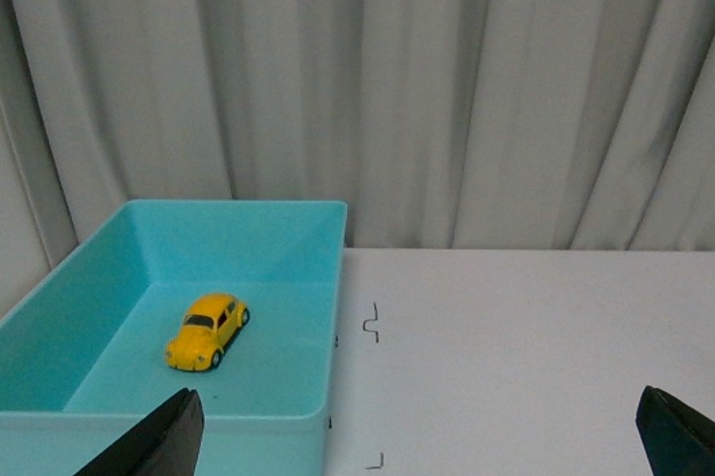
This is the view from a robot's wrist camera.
Along its longest axis, the toy located at (215, 319) measures 8.3 cm.
The breadth of the toy located at (215, 319) is about 4.7 cm.
The depth of the teal bin is 45.3 cm.
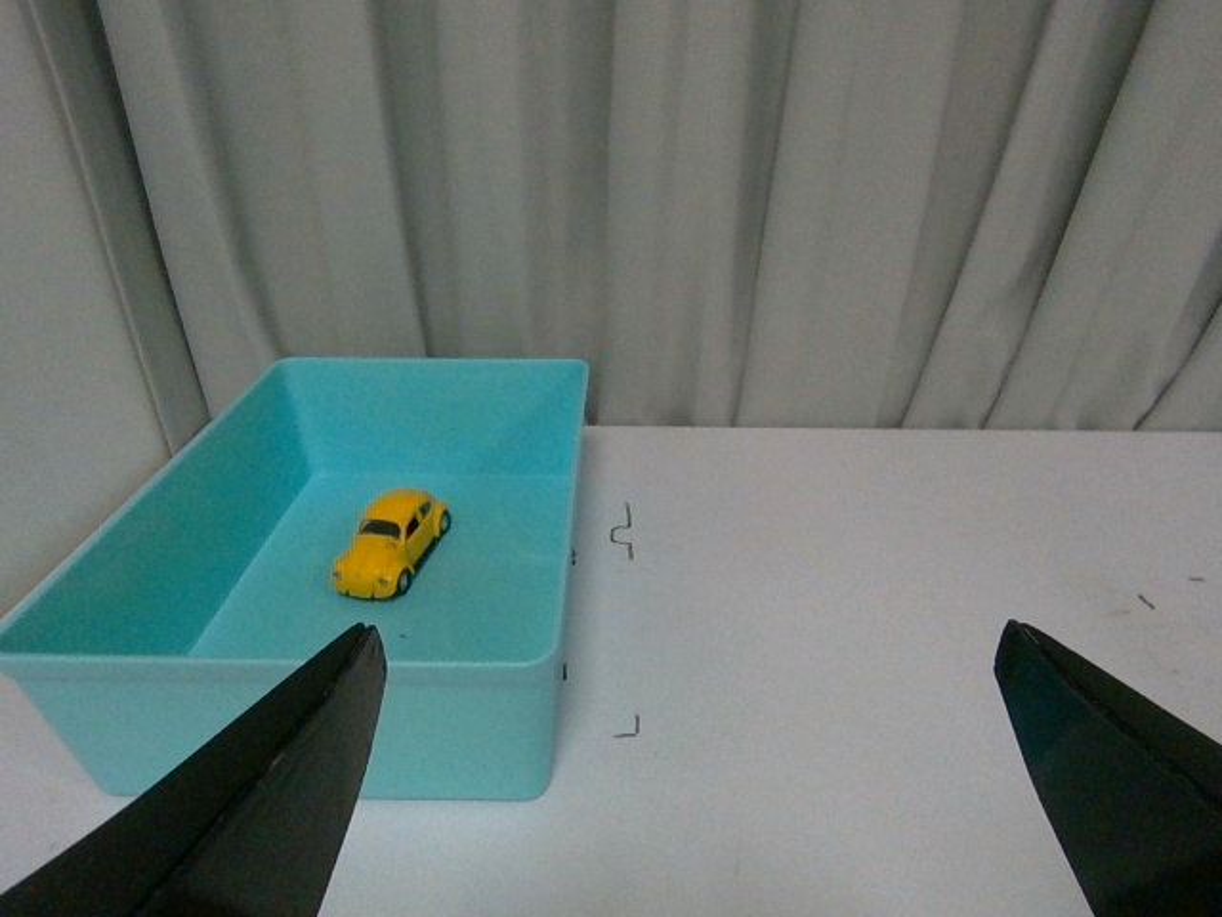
The depth of the teal bin is 45.3 cm.
